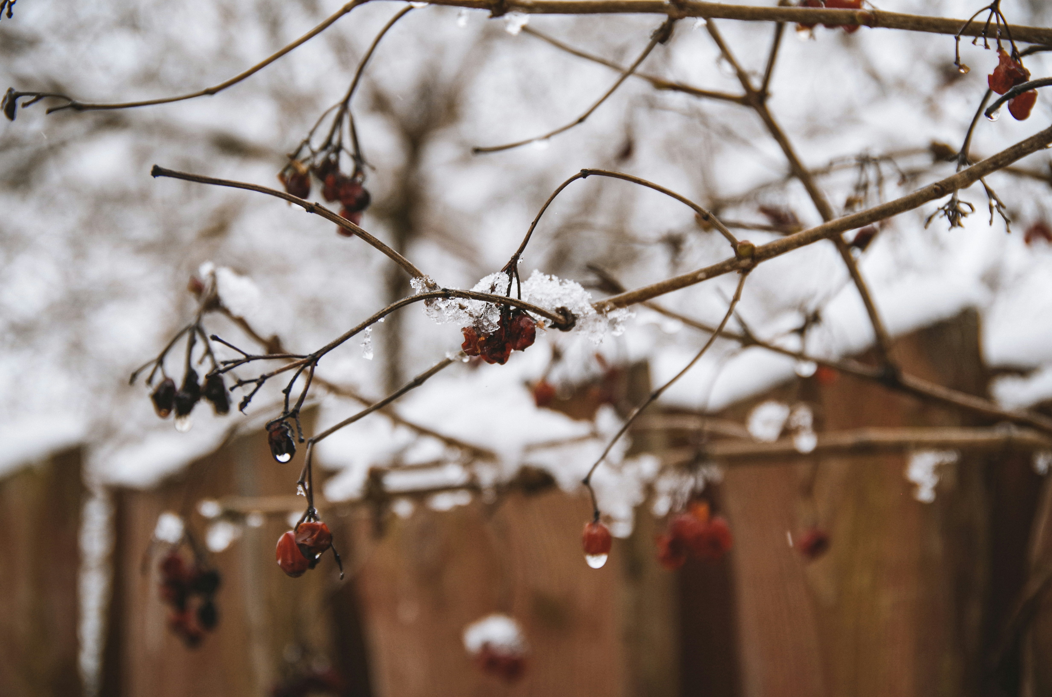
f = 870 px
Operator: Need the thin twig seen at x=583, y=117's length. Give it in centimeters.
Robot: 7.1 centimeters
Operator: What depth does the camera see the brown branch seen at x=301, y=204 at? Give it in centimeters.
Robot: 20.9 centimeters
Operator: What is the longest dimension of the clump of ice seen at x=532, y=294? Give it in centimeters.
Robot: 5.5 centimeters
